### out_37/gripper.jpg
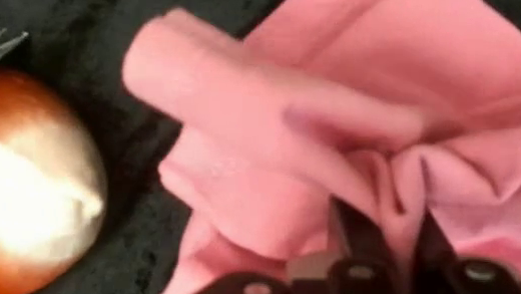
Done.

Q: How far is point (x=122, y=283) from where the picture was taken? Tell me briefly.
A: Point (x=122, y=283) sits 294 mm from the camera.
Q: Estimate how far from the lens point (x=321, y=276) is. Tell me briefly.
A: In camera coordinates, point (x=321, y=276) has a depth of 139 mm.
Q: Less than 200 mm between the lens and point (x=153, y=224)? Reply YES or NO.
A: NO
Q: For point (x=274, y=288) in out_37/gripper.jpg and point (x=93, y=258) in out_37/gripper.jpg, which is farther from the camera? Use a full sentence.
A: Depth comparison of point (x=274, y=288) in out_37/gripper.jpg and point (x=93, y=258) in out_37/gripper.jpg: the farther is point (x=93, y=258) in out_37/gripper.jpg.
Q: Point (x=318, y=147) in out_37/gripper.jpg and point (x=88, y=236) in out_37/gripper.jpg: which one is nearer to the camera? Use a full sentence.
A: For point (x=318, y=147) in out_37/gripper.jpg versus point (x=88, y=236) in out_37/gripper.jpg, closer to the camera is point (x=318, y=147) in out_37/gripper.jpg.
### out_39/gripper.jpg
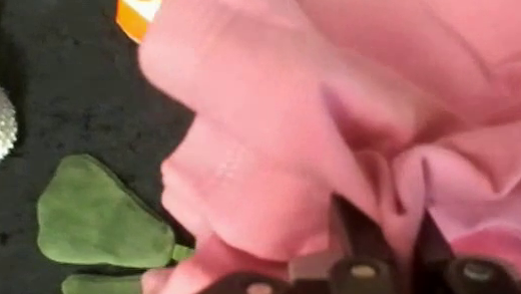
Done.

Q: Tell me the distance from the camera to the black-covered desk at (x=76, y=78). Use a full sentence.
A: The black-covered desk at (x=76, y=78) has a depth from the camera of 403 mm.
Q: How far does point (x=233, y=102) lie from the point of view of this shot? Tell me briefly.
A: In camera coordinates, point (x=233, y=102) has a depth of 164 mm.
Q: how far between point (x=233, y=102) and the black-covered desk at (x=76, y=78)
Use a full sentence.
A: The segment joining point (x=233, y=102) and the black-covered desk at (x=76, y=78) has a length of 259 mm.
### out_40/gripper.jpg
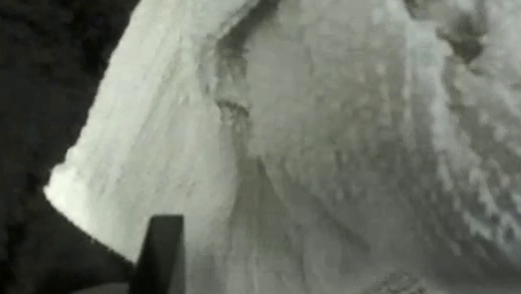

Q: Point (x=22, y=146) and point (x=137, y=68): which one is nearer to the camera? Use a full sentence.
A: Between point (x=22, y=146) and point (x=137, y=68), the lens is nearest to point (x=137, y=68).
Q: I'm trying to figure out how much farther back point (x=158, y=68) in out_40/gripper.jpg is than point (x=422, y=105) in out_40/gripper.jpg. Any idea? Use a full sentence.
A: Subtracting the depth of point (x=422, y=105) in out_40/gripper.jpg from that of point (x=158, y=68) in out_40/gripper.jpg gives 44 mm.
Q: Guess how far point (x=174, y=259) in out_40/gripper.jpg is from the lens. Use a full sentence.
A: Point (x=174, y=259) in out_40/gripper.jpg has a depth from the camera of 137 mm.
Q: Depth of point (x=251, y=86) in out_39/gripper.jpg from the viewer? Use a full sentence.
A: From the lens, point (x=251, y=86) in out_39/gripper.jpg is about 162 mm away.
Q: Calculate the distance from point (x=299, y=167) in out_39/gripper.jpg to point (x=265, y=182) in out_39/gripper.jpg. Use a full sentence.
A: The 3D distance between point (x=299, y=167) in out_39/gripper.jpg and point (x=265, y=182) in out_39/gripper.jpg comes to 10 mm.
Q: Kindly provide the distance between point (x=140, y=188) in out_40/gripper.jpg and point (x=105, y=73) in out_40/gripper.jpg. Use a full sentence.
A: The direct distance between point (x=140, y=188) in out_40/gripper.jpg and point (x=105, y=73) in out_40/gripper.jpg works out to 39 mm.
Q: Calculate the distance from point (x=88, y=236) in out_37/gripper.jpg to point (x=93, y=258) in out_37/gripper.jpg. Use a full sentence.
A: A straight line from point (x=88, y=236) in out_37/gripper.jpg to point (x=93, y=258) in out_37/gripper.jpg would be 52 mm long.
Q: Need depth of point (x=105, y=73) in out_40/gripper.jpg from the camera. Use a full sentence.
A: The estimated depth of point (x=105, y=73) in out_40/gripper.jpg from the camera is 207 mm.
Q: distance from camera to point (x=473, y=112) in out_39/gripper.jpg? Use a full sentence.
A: The distance between the lens and point (x=473, y=112) in out_39/gripper.jpg is 170 mm.
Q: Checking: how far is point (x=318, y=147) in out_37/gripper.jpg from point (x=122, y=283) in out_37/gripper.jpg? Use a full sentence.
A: The straight-line distance between point (x=318, y=147) in out_37/gripper.jpg and point (x=122, y=283) in out_37/gripper.jpg is 159 mm.
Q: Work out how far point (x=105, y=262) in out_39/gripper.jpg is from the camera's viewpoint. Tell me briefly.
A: The depth of point (x=105, y=262) in out_39/gripper.jpg is 421 mm.
